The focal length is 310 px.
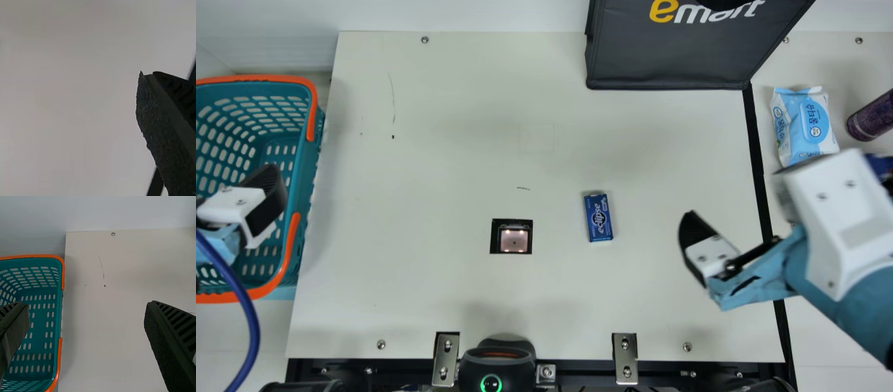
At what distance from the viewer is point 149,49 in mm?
446

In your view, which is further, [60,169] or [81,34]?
[81,34]

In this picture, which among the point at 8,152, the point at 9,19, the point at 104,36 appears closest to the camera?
the point at 8,152

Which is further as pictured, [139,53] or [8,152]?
[139,53]

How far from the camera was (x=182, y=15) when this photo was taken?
1.543 feet

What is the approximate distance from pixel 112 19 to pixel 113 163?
0.634 feet

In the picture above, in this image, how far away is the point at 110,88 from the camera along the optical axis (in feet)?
1.38

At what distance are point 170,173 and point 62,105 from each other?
0.31 metres

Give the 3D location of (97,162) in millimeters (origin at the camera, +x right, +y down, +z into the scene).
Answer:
(-2, 78, 400)

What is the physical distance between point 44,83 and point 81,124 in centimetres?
6.8

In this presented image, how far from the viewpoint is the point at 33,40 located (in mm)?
401

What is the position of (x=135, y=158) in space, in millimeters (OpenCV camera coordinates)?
(46, 74, 415)

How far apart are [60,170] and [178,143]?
1.034 feet

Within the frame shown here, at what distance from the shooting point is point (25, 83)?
38.9cm

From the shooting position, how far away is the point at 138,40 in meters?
0.44

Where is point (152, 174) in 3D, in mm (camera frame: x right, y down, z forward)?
(66, 94, 418)

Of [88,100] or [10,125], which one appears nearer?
[10,125]

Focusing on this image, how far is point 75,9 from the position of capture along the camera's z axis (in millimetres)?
425

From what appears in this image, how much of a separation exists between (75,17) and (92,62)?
0.222 ft

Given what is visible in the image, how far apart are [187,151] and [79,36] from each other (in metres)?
0.35

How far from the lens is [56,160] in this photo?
0.39 metres

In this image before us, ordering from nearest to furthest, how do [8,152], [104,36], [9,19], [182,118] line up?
[182,118] → [8,152] → [9,19] → [104,36]

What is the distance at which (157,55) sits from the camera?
0.45 metres
